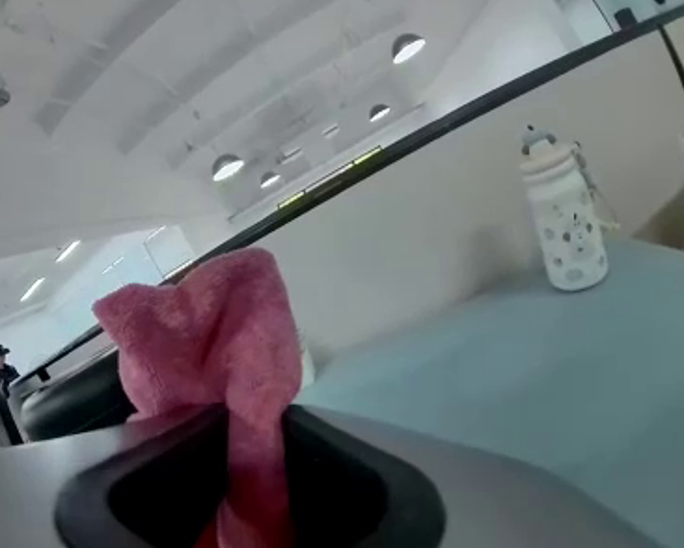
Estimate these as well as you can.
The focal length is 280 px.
Q1. Next: pixel (299, 420) or pixel (500, 209), which is closer to the camera?
A1. pixel (299, 420)

Q2. Length of the straight line joining the cloth at (256, 420) and pixel (90, 166)? (in mm)
A2. 4272 millimeters

Q3. Q: distance between pixel (500, 209) and pixel (142, 27)? (in mm)
A3. 3560 millimeters

